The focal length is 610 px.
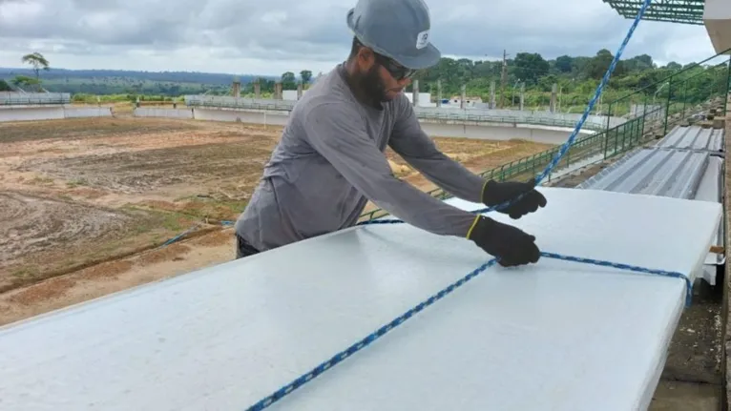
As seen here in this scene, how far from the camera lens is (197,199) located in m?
19.0

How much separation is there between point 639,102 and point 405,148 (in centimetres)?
2831

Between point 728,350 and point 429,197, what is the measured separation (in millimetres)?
1080

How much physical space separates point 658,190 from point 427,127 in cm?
3477

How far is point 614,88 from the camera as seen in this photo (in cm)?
3438

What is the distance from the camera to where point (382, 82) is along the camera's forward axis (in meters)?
2.23

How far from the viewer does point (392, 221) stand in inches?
108

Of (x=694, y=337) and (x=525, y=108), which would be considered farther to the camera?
(x=525, y=108)

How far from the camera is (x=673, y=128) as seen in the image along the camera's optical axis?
1250 centimetres

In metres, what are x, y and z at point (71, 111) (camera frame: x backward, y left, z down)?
(-45.53, 21.96, -7.05)

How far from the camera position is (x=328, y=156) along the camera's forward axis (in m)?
2.09

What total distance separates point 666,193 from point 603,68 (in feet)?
147

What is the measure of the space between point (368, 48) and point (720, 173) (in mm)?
5468

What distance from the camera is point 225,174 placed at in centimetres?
2352

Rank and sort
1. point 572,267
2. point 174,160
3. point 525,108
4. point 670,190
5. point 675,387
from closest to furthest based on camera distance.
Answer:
point 572,267
point 675,387
point 670,190
point 174,160
point 525,108

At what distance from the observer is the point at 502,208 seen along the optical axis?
2578 mm

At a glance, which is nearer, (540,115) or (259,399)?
(259,399)

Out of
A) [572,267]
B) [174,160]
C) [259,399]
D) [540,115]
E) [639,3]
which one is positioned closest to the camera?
[259,399]

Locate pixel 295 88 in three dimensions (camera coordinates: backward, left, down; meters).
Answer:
(-57.81, 6.64, -11.11)

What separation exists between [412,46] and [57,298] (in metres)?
10.5

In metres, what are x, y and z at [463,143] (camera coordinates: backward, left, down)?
(-34.81, -5.58, -3.54)

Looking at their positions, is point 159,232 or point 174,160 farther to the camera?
point 174,160

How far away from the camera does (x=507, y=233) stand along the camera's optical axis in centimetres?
197
